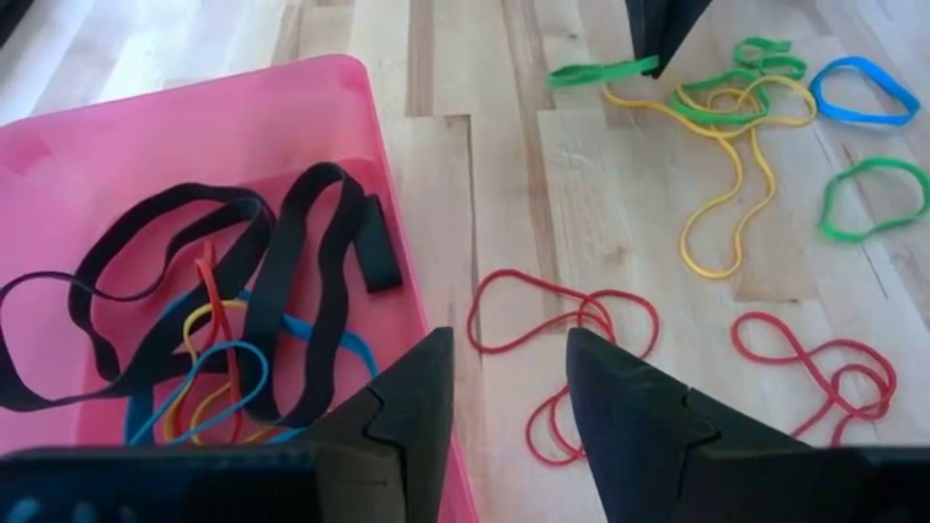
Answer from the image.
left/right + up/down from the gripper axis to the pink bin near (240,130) Left: 14.9 centimeters, up: 3.6 centimeters
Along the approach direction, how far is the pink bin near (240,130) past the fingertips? 19.6 centimeters
